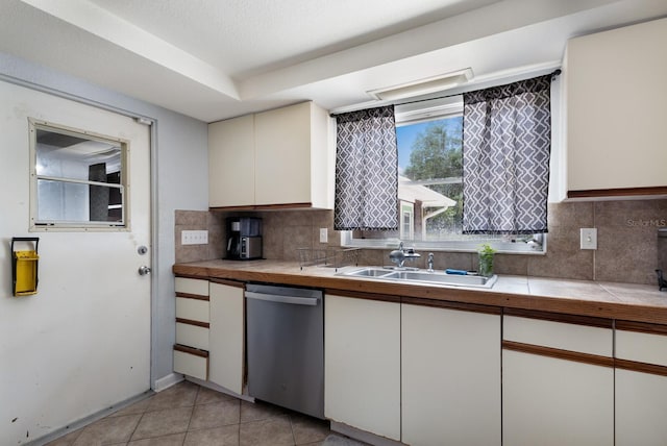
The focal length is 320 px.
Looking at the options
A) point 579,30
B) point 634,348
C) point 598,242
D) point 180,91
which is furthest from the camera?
point 180,91

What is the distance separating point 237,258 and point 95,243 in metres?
1.04

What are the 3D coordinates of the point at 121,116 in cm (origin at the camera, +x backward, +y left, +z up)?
(-224, 149, 75)

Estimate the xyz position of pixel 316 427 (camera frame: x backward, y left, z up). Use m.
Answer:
(-1.95, 0.11, -1.25)

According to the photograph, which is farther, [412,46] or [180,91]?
[180,91]

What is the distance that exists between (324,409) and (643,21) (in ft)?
8.24

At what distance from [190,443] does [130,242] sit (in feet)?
4.48

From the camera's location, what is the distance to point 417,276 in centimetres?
215

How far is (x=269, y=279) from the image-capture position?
2055 mm

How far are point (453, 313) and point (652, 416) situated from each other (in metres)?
0.77

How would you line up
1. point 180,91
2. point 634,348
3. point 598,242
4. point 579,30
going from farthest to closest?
point 180,91, point 598,242, point 579,30, point 634,348

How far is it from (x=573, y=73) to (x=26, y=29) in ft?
8.47

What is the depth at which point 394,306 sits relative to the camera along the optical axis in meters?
1.69

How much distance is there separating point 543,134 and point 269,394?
2342mm

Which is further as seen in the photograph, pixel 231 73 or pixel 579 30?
pixel 231 73

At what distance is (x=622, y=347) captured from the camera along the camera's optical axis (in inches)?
48.9

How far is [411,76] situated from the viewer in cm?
193

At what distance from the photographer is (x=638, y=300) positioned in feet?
4.19

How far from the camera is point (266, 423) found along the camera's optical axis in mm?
2004

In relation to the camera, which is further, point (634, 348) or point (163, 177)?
point (163, 177)

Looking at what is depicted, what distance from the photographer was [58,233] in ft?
6.25

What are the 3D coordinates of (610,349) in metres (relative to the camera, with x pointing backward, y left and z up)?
(-1.26, -1.09, -0.50)

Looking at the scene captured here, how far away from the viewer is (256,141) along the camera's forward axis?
259 cm
